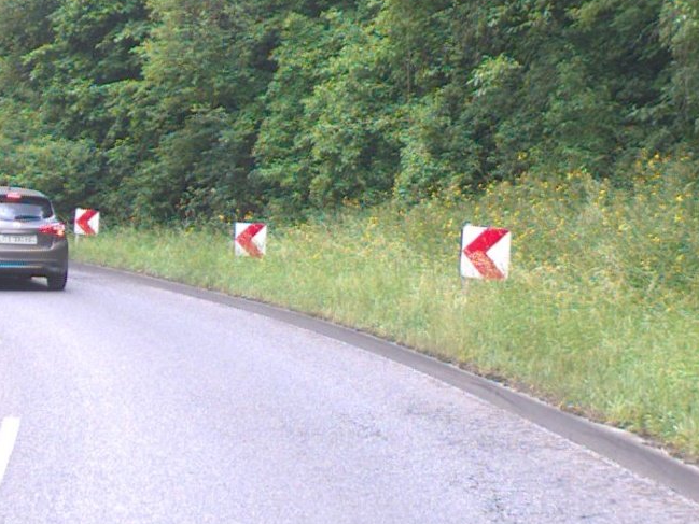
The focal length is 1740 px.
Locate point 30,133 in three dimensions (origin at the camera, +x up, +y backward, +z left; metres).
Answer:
(3.01, -43.00, 7.85)

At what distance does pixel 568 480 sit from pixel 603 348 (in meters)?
2.77

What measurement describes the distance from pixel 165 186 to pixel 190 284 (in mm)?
10664

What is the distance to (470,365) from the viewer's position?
1478cm

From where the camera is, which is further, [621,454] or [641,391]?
[641,391]

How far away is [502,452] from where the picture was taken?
11040 mm

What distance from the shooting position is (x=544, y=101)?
24694 mm

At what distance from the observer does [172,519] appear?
8.55 meters

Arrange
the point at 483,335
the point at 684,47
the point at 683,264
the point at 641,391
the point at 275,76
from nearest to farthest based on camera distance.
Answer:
the point at 641,391, the point at 483,335, the point at 683,264, the point at 684,47, the point at 275,76

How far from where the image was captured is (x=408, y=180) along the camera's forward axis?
87.4ft

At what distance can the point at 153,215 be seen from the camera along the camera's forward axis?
125ft

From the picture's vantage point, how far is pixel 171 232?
33911 millimetres

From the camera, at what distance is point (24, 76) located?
1896 inches

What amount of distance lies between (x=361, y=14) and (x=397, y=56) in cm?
312

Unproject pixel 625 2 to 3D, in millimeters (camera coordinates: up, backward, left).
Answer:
(3085, -21556, -3446)

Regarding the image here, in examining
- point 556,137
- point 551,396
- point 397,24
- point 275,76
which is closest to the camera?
point 551,396

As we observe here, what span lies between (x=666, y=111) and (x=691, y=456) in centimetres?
1154

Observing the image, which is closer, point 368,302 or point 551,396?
point 551,396

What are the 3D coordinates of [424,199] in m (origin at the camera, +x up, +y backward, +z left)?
(0.88, -25.57, -1.11)

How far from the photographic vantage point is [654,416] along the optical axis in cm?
1077

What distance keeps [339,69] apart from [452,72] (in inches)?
190

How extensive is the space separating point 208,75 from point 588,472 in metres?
25.0

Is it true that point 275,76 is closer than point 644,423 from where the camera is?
No
